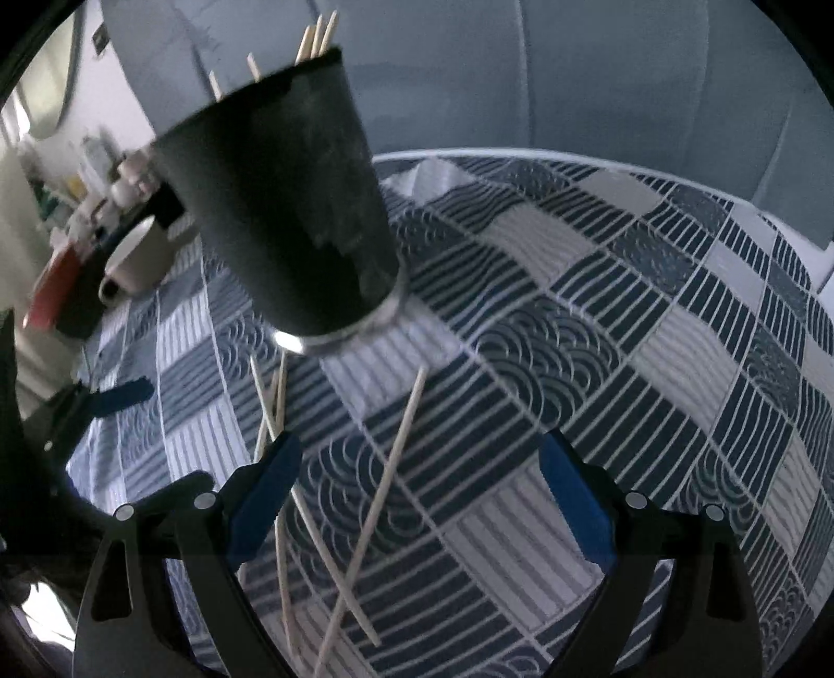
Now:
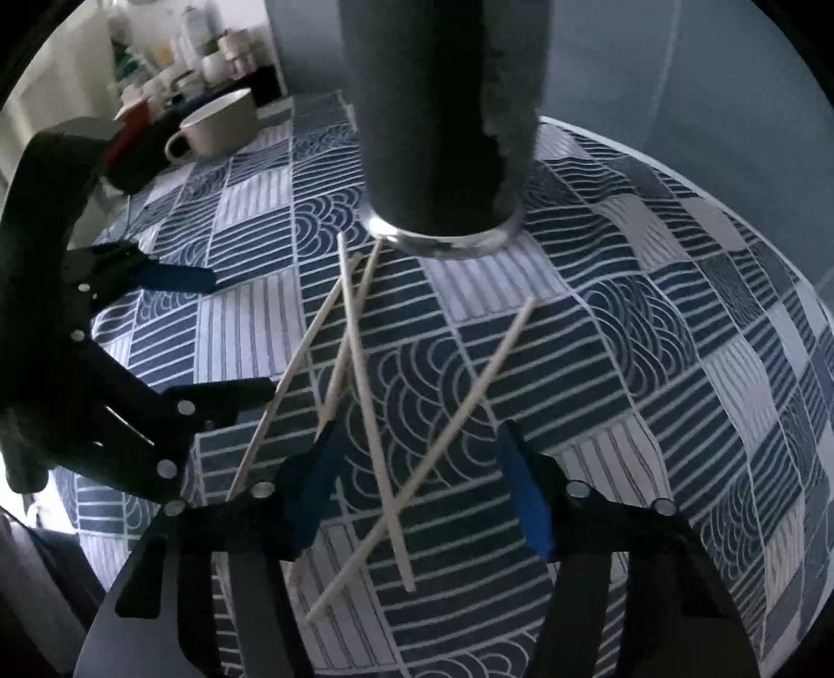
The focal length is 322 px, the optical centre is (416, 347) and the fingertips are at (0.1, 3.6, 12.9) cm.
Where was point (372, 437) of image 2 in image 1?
[313, 531]
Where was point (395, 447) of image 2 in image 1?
[335, 534]
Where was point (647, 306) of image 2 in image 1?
[551, 326]
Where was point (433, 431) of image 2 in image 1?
[362, 515]
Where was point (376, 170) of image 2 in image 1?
[255, 299]
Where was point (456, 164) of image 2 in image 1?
[309, 279]
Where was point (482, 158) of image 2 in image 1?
[328, 266]
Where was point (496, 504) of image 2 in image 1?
[430, 564]
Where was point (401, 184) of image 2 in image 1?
[277, 307]
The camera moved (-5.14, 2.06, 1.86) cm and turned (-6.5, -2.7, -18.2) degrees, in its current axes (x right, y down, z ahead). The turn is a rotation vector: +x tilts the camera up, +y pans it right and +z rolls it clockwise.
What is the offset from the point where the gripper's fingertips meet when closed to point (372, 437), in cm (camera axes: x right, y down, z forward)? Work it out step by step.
Match in image 1: (313, 531)
Lens distortion: too large to triangulate
Depth by eye ≈ 13.1 cm
Right of the camera = (x − centre x) × depth ÷ focal length = (372 − 416) × 13.1 ÷ 322 = -1.8 cm
Down from the camera = (y − centre y) × depth ÷ focal length = (437 − 347) × 13.1 ÷ 322 = 3.7 cm
From the fingertips = (right, down, depth) − fingertips = (-1.8, 3.7, 13.1) − (0.1, 3.6, 12.9) = (-1.9, 0.1, 0.2) cm
Between the fingers? yes
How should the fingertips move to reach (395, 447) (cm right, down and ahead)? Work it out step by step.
Match in image 1: (335, 534)
Lens distortion: too large to triangulate
Depth by eye ≈ 13.6 cm
Right of the camera ≈ -0.9 cm
Down from the camera ≈ 4.4 cm
From the fingertips = (right, down, depth) − fingertips = (-0.9, 4.4, 13.6) − (0.1, 3.6, 12.9) = (-1.0, 0.8, 0.7) cm
Between the fingers? yes
